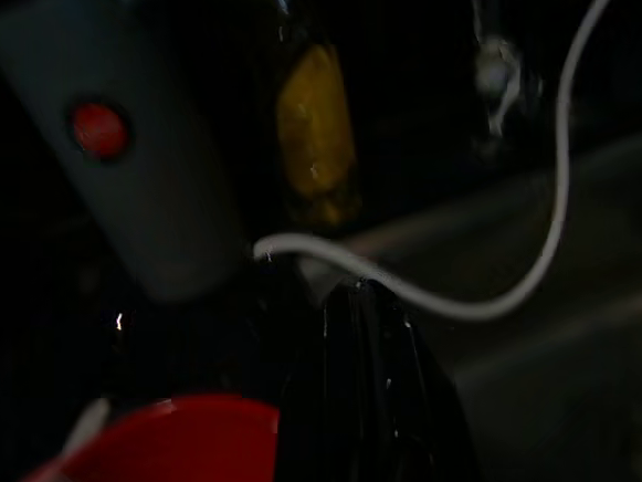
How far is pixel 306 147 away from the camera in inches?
17.24

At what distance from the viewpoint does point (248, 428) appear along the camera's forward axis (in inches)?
7.54

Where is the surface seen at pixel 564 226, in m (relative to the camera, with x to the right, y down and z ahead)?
(0.261, -0.016, 0.485)

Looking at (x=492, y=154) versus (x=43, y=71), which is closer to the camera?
(x=43, y=71)

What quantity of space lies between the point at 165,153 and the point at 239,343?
150mm

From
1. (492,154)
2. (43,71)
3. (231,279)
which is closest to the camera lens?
(43,71)

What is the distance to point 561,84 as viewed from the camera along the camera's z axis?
433mm

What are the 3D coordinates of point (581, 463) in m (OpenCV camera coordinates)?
(0.247, 0.212, 0.432)

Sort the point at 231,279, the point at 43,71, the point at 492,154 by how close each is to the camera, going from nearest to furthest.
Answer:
the point at 43,71 < the point at 231,279 < the point at 492,154

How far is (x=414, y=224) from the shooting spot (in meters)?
0.456

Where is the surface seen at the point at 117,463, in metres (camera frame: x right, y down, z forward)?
(-0.087, 0.095, 0.192)

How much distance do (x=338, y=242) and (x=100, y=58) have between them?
0.256 m

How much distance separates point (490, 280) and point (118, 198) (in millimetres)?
371

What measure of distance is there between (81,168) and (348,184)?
0.808 feet

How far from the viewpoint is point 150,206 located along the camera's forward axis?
33.9 cm

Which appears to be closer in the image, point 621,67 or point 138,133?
point 138,133

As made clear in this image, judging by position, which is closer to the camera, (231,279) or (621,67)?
(231,279)

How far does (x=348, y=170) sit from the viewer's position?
1.507 ft

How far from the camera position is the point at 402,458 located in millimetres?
63

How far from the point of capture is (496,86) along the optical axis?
449 mm

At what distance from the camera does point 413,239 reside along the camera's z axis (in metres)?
0.451

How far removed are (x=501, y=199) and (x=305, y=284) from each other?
223mm

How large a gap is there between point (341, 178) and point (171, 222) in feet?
0.597
